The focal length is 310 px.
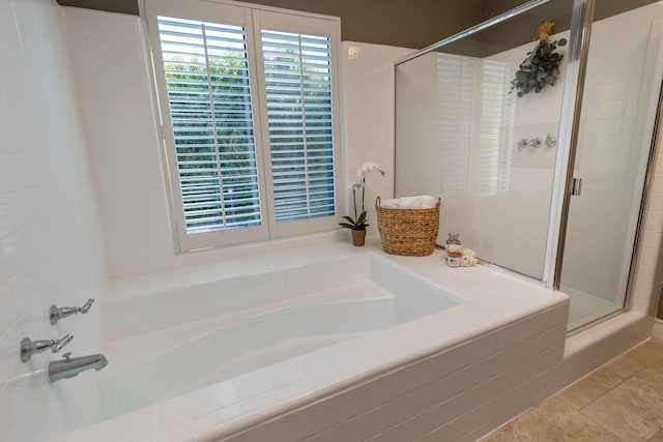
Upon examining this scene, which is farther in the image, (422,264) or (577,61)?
(422,264)

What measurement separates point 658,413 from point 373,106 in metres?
2.14

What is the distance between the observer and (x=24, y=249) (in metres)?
0.81

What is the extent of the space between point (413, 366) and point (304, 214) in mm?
1335

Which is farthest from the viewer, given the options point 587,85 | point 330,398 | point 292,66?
point 292,66

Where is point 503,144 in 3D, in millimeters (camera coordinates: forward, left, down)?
(2100, -1169, -520)

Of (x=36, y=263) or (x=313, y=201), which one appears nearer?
(x=36, y=263)

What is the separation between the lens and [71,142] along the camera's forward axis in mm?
1306

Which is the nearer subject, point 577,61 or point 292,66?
point 577,61

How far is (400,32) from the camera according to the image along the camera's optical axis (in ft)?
7.18

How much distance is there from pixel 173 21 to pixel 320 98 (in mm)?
893

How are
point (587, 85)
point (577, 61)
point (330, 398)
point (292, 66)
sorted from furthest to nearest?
point (292, 66) → point (587, 85) → point (577, 61) → point (330, 398)

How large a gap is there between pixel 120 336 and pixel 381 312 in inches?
52.1

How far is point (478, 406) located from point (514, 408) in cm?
26

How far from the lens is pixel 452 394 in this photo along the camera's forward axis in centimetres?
108

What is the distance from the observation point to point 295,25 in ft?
6.13

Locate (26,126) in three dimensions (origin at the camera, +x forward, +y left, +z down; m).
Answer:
(0.92, 0.91, -0.28)

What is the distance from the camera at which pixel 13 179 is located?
81 cm

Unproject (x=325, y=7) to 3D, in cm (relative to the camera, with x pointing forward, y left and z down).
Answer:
(194, 4, -134)

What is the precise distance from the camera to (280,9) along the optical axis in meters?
1.82

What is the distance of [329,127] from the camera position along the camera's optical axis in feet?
6.91

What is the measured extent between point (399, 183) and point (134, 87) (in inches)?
68.6

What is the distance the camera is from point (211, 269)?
178cm
